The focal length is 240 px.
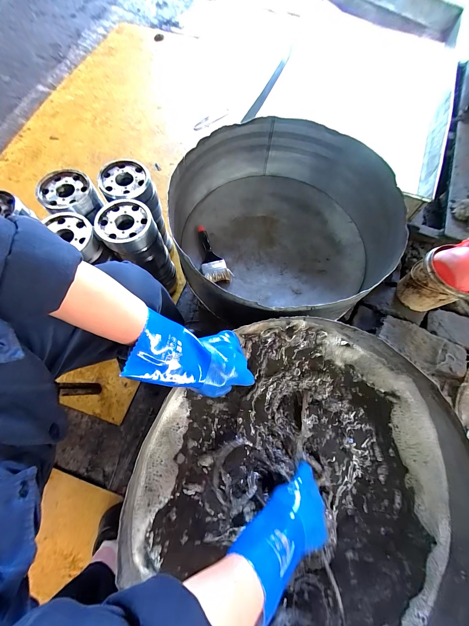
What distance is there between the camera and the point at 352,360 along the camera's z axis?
518 mm

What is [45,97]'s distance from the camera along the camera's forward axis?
1119mm

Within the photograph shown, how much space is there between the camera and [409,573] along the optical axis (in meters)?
0.42

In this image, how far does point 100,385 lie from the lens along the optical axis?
0.77 m

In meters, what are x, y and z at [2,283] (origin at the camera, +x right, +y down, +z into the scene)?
(-0.212, -0.027, 0.220)

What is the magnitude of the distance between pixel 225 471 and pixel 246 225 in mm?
670

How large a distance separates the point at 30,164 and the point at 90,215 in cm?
71.4

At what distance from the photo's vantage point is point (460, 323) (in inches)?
32.73

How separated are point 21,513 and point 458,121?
5.746 feet

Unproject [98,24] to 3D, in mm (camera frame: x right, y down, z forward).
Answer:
(-694, -1468, 1227)

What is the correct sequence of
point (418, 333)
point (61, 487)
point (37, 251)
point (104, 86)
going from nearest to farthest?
1. point (37, 251)
2. point (61, 487)
3. point (418, 333)
4. point (104, 86)

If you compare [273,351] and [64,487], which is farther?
[64,487]

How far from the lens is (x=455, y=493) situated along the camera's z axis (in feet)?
1.38

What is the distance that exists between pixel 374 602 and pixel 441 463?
10.26 inches

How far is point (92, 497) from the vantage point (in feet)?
2.19

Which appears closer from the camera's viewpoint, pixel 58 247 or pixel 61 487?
pixel 58 247

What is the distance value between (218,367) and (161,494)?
9.92 inches

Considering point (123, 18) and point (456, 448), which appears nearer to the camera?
point (456, 448)

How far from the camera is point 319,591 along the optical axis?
413mm

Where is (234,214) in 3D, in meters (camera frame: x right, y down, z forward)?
(0.001, -0.320, 0.787)

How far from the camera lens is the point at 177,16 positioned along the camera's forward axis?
1.21 meters

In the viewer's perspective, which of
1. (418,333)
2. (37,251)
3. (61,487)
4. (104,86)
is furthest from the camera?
(104,86)

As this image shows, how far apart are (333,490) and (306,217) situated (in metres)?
0.74
